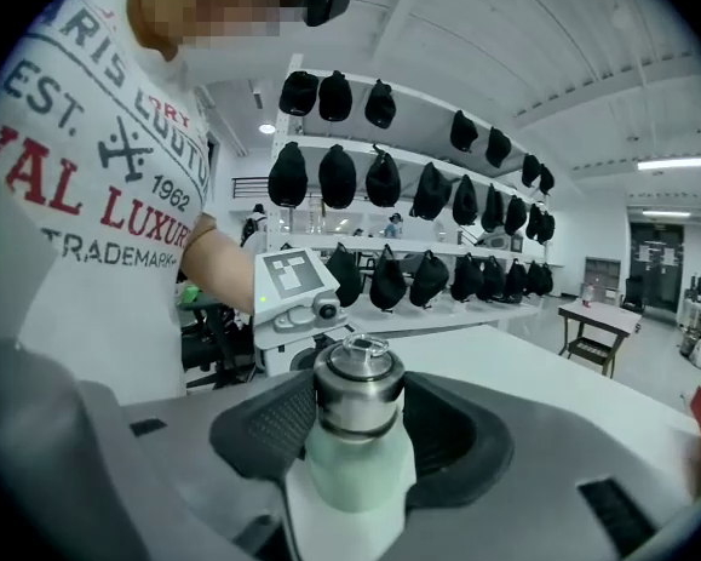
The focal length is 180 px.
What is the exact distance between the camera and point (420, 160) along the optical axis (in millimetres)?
746

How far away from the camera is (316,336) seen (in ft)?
0.552

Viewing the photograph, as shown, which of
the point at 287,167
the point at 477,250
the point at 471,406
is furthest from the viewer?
the point at 477,250

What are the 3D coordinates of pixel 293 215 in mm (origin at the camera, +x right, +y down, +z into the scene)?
(-393, -448, 1196)

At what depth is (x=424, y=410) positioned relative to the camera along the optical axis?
8.0 centimetres

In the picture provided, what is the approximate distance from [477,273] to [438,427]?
3.029ft

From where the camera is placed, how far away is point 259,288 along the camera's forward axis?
6.10 inches

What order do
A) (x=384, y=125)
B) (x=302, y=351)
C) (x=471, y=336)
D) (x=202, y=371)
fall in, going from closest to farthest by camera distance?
(x=302, y=351) < (x=471, y=336) < (x=384, y=125) < (x=202, y=371)

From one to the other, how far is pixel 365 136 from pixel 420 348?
144.5 cm

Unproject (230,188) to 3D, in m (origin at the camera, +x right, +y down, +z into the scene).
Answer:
(-3.423, -2.604, 4.412)

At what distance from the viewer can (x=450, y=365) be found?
1.002ft

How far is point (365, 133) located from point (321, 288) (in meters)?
1.438

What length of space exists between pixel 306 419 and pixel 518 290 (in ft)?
4.591

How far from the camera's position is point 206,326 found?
1.151 m

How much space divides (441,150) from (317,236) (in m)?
1.324

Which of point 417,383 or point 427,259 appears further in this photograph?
point 427,259

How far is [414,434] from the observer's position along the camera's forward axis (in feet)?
0.277

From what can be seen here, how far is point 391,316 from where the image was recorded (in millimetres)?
871

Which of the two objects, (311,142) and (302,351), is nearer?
(302,351)

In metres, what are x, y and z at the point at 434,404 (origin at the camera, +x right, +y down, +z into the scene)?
(0.040, 0.060, 0.074)

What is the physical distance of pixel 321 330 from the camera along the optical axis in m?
0.171

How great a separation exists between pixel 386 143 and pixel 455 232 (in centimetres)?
316.7

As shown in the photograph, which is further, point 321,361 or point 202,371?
point 202,371
